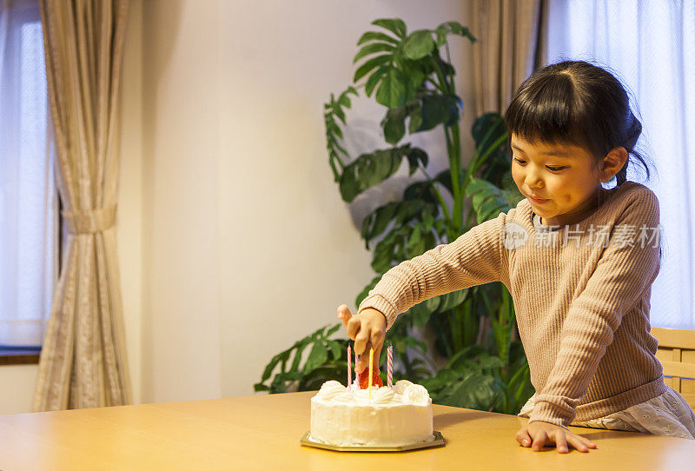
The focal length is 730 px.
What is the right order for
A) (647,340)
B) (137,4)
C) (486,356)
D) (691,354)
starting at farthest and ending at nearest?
(137,4) → (486,356) → (691,354) → (647,340)

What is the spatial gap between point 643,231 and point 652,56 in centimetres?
187

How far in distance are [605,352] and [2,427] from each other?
0.93 m

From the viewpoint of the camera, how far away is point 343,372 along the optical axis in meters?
2.57

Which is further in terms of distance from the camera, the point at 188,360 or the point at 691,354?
the point at 188,360

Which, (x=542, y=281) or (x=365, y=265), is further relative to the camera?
(x=365, y=265)

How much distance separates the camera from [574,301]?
1100 mm

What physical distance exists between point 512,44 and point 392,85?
33.5 inches

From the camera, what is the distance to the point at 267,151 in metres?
2.77

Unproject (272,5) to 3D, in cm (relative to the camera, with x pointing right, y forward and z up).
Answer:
(-29, 278, 88)

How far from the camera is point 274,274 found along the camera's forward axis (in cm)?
277

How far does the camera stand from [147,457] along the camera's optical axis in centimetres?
94

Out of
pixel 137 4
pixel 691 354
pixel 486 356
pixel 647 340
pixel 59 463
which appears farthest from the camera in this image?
pixel 137 4

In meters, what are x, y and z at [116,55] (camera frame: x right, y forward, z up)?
(-0.99, 3.12, 0.77)

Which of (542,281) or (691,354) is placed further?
(691,354)

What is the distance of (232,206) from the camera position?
2691 millimetres

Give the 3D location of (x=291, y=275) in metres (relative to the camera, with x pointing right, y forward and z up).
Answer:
(-0.22, 2.81, -0.16)

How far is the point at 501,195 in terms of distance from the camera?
246cm

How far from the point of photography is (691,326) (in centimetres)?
256

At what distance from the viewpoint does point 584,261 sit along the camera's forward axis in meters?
1.14

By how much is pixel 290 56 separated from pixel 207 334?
3.65 feet

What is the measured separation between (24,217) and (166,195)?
2.00 ft

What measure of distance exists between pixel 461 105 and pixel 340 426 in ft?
6.69
